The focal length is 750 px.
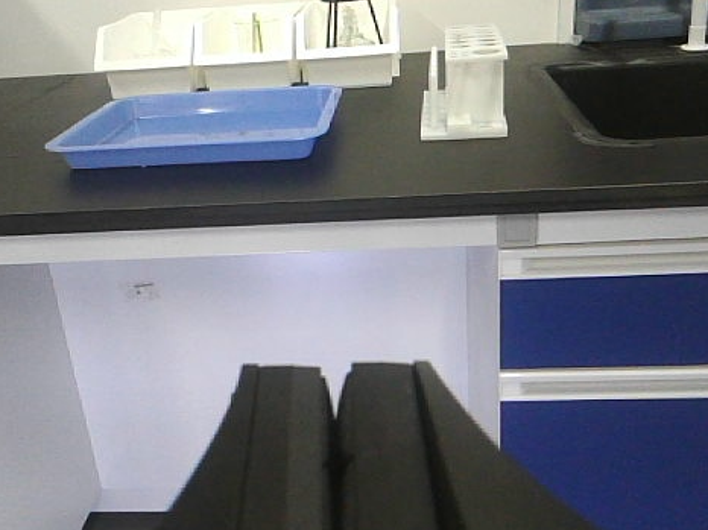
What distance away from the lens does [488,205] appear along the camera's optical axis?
71.6 cm

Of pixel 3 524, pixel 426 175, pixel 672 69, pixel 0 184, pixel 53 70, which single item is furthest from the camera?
pixel 53 70

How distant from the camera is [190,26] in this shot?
3.776 ft

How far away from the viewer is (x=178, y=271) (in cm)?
119.7

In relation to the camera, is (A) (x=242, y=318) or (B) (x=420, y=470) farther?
(A) (x=242, y=318)

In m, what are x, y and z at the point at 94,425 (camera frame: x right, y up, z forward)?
(-0.456, -0.283, 1.333)

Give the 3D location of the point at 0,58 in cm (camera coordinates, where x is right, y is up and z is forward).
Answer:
(-69.0, 40.4, 143.3)

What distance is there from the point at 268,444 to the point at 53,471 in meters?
1.256

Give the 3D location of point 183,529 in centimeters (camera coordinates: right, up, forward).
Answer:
(-1.8, -2.7, 7.9)

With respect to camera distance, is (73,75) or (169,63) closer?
(169,63)

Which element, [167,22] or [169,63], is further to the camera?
[167,22]

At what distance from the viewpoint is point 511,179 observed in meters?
0.734

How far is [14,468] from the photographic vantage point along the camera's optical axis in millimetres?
1093

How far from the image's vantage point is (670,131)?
1192mm

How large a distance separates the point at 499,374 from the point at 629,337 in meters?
0.138

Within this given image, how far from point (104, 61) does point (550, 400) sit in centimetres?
82.4

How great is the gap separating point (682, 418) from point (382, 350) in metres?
0.512

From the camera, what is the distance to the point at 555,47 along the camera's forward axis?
129.6 centimetres

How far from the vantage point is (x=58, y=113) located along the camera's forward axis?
1.135 meters

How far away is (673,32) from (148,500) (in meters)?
1.218

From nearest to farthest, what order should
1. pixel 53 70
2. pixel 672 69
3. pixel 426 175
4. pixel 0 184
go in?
pixel 426 175 → pixel 0 184 → pixel 672 69 → pixel 53 70

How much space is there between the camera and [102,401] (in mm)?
1309

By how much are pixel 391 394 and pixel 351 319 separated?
110.3cm
